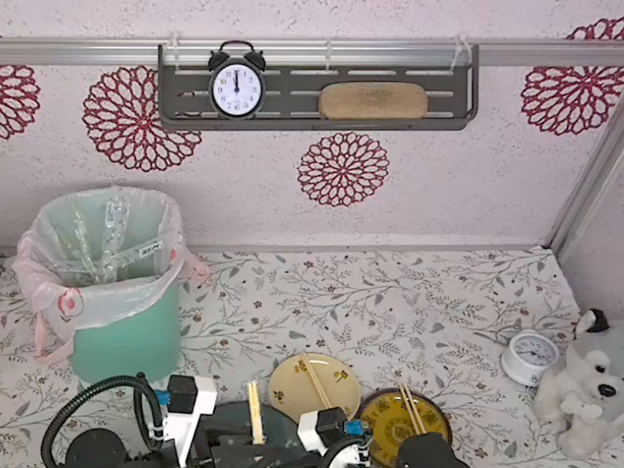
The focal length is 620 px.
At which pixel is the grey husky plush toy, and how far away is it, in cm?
(589, 397), 86.3 cm
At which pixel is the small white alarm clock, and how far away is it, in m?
(530, 353), 1.036 m
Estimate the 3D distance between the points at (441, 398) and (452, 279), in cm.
28.2
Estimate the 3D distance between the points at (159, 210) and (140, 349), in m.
0.227
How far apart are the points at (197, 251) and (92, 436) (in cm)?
68.9
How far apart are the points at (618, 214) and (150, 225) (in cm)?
82.3
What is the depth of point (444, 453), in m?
0.609
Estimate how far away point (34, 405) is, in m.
1.020
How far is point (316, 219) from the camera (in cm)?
124.2
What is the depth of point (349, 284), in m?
1.191
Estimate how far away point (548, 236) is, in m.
1.263
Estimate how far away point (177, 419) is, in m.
0.630
